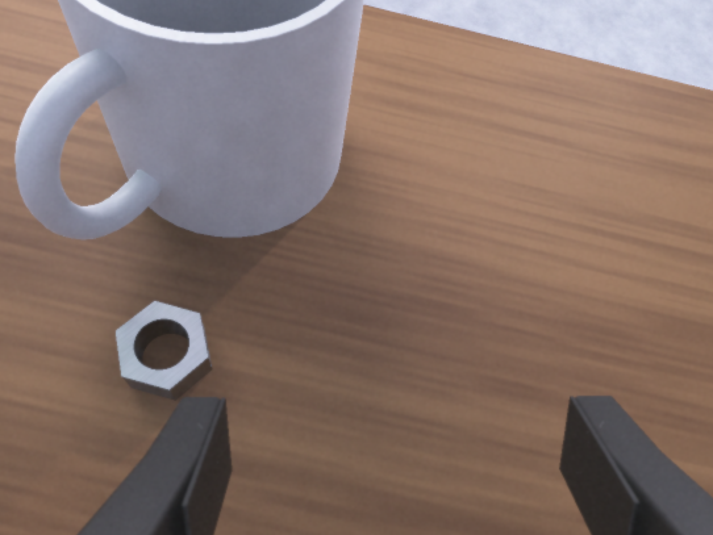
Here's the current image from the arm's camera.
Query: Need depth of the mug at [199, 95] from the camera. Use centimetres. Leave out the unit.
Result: 15.8
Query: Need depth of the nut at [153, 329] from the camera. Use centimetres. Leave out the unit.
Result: 19.8
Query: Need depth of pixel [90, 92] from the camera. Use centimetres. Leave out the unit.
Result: 15.1
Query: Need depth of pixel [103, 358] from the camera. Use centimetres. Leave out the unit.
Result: 20.0
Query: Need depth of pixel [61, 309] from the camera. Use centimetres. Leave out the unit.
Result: 20.5
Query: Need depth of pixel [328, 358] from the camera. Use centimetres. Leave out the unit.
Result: 20.8
